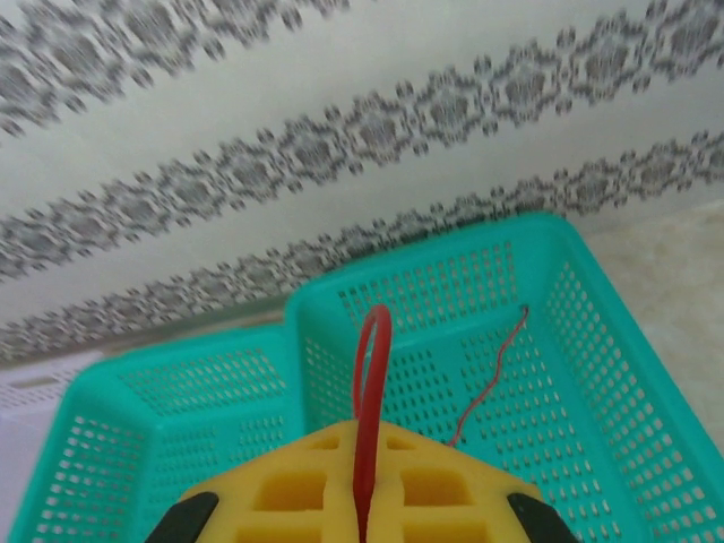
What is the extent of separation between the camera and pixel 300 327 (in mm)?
396

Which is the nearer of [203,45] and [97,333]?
[203,45]

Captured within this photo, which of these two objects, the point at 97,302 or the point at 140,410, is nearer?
the point at 140,410

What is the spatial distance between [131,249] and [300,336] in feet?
0.698

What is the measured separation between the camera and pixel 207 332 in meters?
0.563

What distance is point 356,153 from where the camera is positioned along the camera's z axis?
15.11 inches

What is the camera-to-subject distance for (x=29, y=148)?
0.359m

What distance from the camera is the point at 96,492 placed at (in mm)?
435

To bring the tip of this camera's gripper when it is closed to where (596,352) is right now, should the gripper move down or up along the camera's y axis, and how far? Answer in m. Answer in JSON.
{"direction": "down", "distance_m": 0.025}

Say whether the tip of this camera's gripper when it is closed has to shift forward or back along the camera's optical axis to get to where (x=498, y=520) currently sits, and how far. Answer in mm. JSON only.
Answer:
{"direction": "back", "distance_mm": 36}

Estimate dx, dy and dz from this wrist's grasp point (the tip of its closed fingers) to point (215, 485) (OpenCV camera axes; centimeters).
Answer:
(-2.3, -0.4, -2.7)

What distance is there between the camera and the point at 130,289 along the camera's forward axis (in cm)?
50.9

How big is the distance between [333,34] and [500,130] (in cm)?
16.0

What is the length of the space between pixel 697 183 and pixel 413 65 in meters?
0.320

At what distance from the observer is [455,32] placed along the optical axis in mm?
309

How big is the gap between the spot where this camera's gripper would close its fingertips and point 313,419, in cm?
27.2

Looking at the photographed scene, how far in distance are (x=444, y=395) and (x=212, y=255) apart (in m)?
0.278

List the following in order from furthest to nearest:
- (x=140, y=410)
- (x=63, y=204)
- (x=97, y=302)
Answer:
(x=97, y=302)
(x=140, y=410)
(x=63, y=204)

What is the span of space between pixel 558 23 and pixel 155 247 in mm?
409

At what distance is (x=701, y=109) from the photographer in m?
0.369

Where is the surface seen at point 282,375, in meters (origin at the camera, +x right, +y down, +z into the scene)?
(-0.081, 0.099, 0.448)

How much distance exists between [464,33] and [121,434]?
1.646 feet

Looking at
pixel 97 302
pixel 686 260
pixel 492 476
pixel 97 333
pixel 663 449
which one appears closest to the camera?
pixel 492 476

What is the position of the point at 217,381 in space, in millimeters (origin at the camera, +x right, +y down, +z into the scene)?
(-150, 109, 460)

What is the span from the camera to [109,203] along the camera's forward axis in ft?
1.341

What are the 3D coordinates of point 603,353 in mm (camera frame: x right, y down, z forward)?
(186, 59, 340)

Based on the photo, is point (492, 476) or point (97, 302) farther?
point (97, 302)
